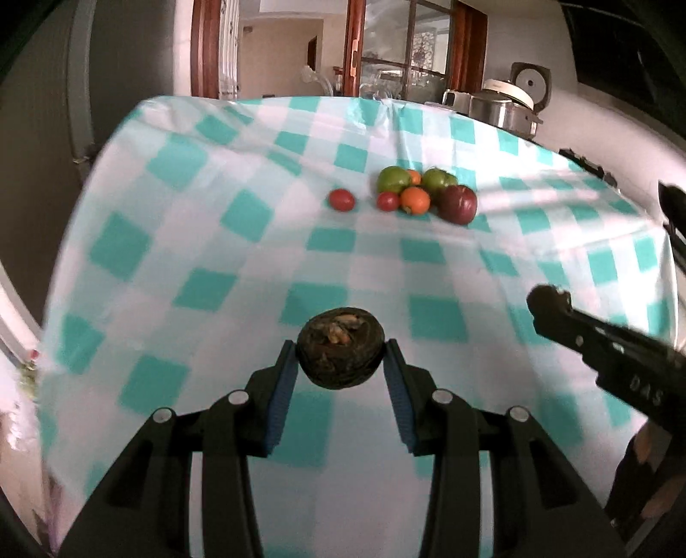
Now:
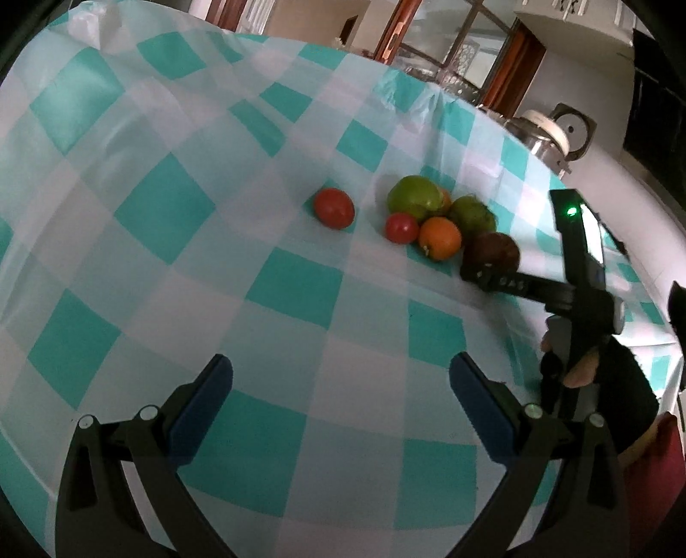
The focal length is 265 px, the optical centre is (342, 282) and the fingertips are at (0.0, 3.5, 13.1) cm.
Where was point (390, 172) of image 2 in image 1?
[374, 169]
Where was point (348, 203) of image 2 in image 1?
[350, 195]
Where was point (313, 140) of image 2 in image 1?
[318, 162]
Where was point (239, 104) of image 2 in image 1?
[266, 151]
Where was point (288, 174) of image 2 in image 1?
[309, 186]
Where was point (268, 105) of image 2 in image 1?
[282, 148]
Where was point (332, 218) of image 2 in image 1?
[342, 206]
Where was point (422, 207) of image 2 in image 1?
[397, 185]
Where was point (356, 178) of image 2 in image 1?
[352, 179]
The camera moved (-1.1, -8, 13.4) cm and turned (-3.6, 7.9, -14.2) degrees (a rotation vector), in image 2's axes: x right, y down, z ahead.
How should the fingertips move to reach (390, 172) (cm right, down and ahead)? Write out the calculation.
Same point in image 1: (374, 169)
Lens distortion: too large to triangulate
Depth ≈ 31.1 cm
Right of the camera ≈ 6.1 cm
Down from the camera ≈ -13.9 cm
From the fingertips = (right, down, depth) − fingertips = (6.1, -13.9, 31.1) − (0.0, 3.5, 13.1) = (6.1, -17.4, 18.0) cm
Between the fingers? no
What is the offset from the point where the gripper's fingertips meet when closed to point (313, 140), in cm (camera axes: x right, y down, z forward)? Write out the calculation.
Same point in image 1: (318, 162)
Lens distortion: too large to triangulate
Depth ≈ 27.2 cm
Right of the camera ≈ -3.3 cm
Down from the camera ≈ -16.2 cm
From the fingertips = (right, down, depth) − fingertips = (-3.3, -16.2, 27.2) − (0.0, 3.5, 13.1) = (-3.3, -19.7, 14.1) cm
Between the fingers? no
